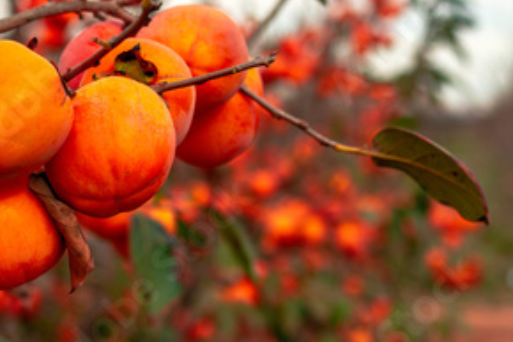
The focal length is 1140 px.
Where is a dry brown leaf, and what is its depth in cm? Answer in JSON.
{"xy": [66, 231], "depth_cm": 57.8}
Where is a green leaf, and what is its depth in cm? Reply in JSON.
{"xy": [432, 171], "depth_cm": 67.3}
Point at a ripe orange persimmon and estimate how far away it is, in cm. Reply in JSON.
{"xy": [114, 147], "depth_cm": 56.4}
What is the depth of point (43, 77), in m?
0.55
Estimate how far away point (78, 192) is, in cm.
57.3
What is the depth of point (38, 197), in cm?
58.5
